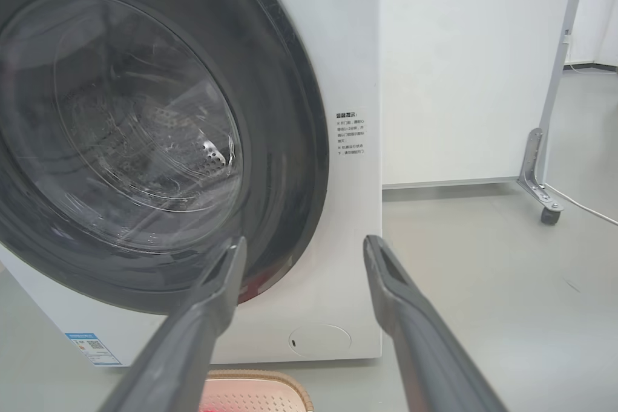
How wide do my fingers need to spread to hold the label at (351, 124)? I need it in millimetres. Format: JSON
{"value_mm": 35}
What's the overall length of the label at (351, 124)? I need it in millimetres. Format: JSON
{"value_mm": 52}
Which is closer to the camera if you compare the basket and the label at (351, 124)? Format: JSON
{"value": "label"}
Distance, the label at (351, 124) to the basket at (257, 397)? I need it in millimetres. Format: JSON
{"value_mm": 427}
